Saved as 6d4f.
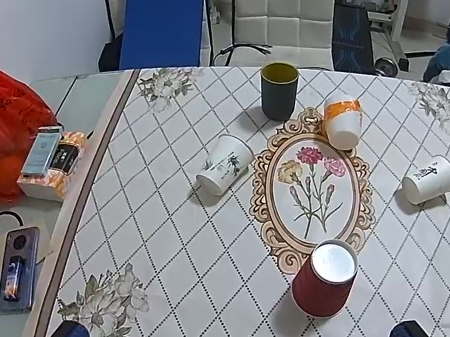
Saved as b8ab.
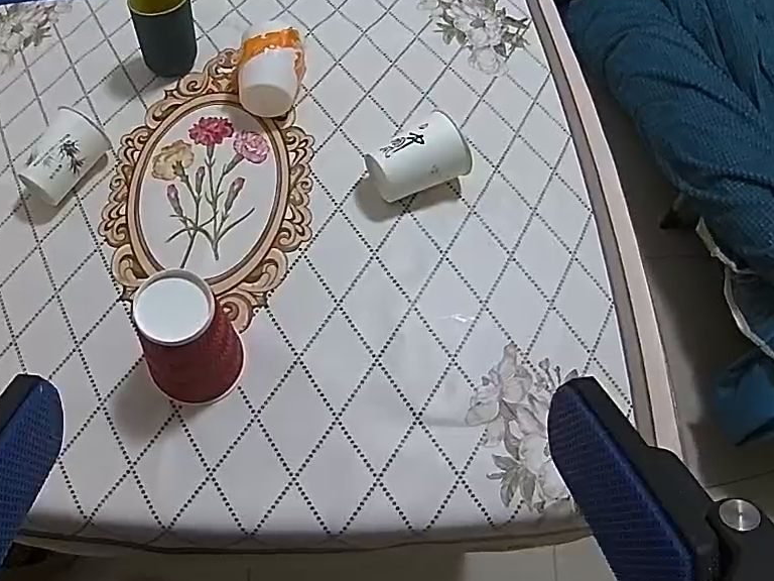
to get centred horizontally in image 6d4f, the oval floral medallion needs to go left.
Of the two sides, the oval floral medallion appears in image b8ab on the left.
